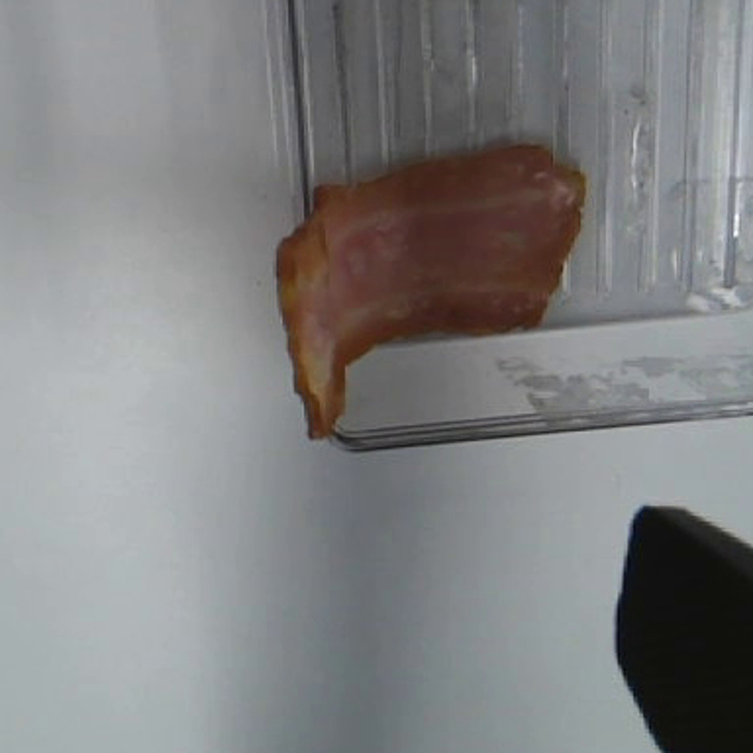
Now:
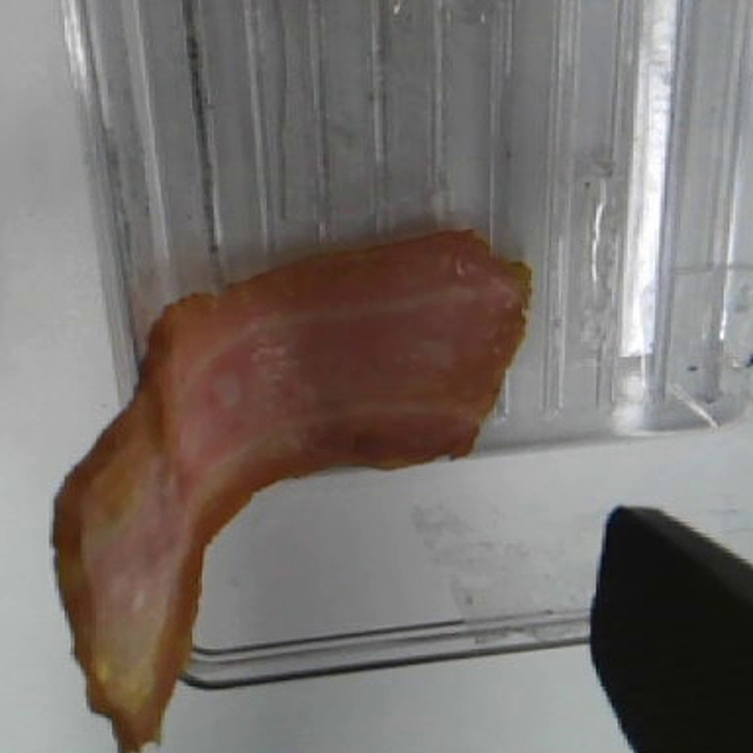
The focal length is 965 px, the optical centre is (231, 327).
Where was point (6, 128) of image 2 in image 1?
[200, 69]
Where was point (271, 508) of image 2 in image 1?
[385, 363]
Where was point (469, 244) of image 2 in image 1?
[538, 155]
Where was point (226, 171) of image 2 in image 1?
[356, 102]
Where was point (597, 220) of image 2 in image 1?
[634, 140]
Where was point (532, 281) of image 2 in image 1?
[586, 185]
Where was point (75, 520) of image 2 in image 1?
[294, 256]
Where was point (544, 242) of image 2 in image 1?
[594, 156]
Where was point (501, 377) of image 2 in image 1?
[562, 262]
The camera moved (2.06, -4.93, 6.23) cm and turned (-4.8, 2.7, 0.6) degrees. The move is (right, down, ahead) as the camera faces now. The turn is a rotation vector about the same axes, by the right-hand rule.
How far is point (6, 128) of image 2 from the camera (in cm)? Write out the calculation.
Same point in image 1: (200, 69)
Lens distortion: small
Corrected for the turn = (200, 69) rotated by (4.8, -2.7, -0.6) degrees = (150, -20)
Parallax in y = -20 - 128 = -148 px
Pixels from centre = -20 - 327 = -347 px
Depth = (focal length * move down - pixels from centre * move ahead) / parallax = (965 * (-4.93) - (-347) * 6.23) / (-148) = (-4757.45 - (-2161.81)) / (-148) = -2595.64 / (-148) = 17.5 cm
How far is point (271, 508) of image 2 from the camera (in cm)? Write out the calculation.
Same point in image 1: (385, 363)
Lens distortion: small
Corrected for the turn = (385, 363) rotated by (4.8, -2.7, -0.6) degrees = (339, 281)
Parallax in y = 281 - 508 = -227 px
Pixels from centre = 281 - 327 = -46 px
Depth = (focal length * move down - pixels from centre * move ahead) / parallax = (965 * (-4.93) - (-46) * 6.23) / (-227) = (-4757.45 - (-286.58)) / (-227) = -4470.87 / (-227) = 19.7 cm
